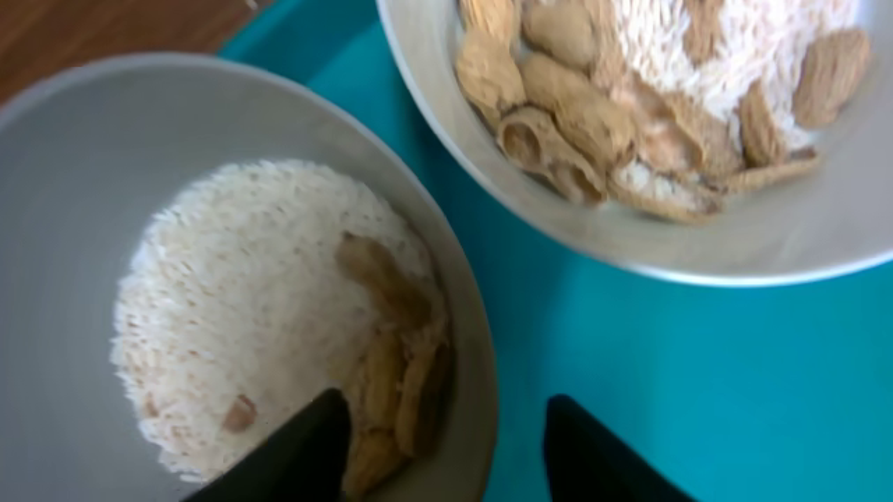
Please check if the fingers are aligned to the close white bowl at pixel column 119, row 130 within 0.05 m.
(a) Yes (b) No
(b)
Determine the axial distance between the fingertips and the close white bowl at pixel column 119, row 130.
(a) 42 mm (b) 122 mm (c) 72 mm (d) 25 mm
(d)
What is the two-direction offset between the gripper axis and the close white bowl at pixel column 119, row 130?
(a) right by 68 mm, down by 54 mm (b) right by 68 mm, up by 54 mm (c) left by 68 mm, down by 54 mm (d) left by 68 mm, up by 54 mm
(d)
